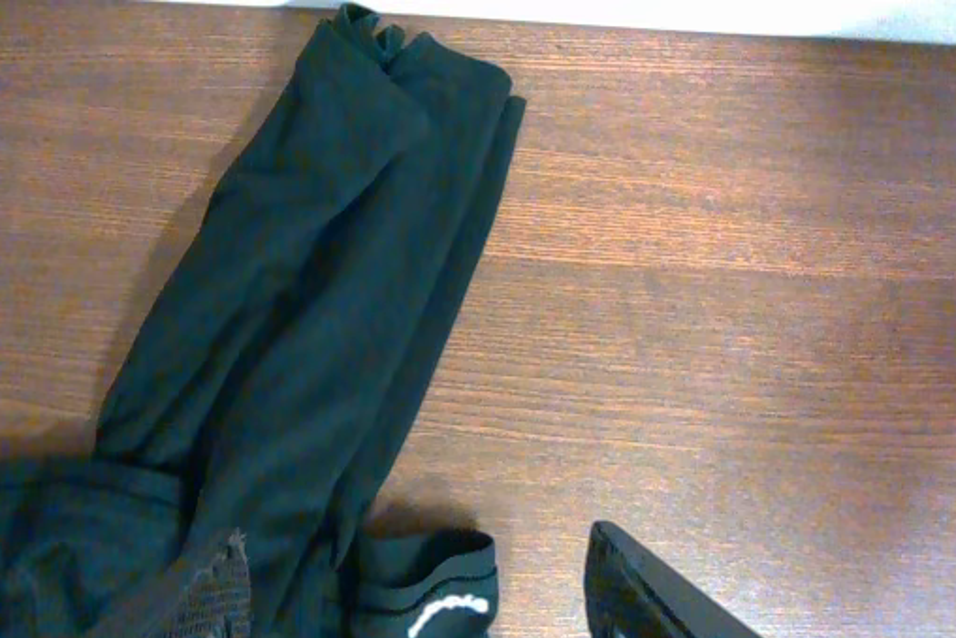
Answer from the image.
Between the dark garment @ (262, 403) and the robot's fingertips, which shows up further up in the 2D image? The dark garment @ (262, 403)
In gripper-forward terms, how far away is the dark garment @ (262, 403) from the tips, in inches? 8.1 in
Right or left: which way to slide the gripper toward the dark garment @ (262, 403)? Left
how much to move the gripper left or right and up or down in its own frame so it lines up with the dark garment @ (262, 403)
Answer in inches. Left 3.3 in; down 4.0 in
